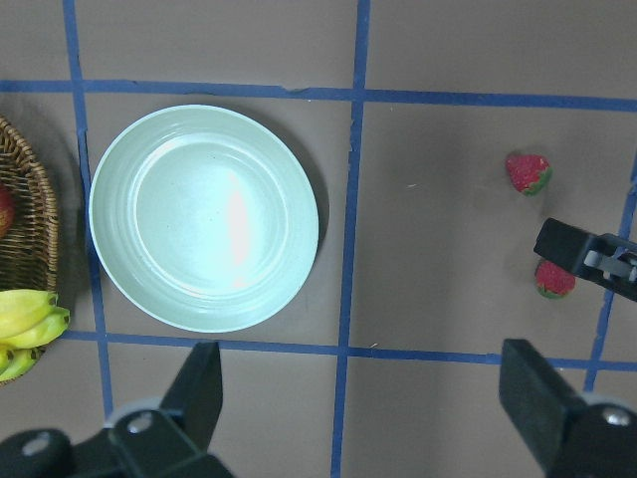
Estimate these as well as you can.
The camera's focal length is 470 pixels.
Judging by the wrist camera, the tool tip reaches alignment with the red strawberry located at (530,169) by moving up.
With the gripper as reference, the red strawberry located at (530,169) sits to the right.
The arm's lateral step to align the jaws with the pale mint plate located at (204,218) is 12.5 centimeters left.
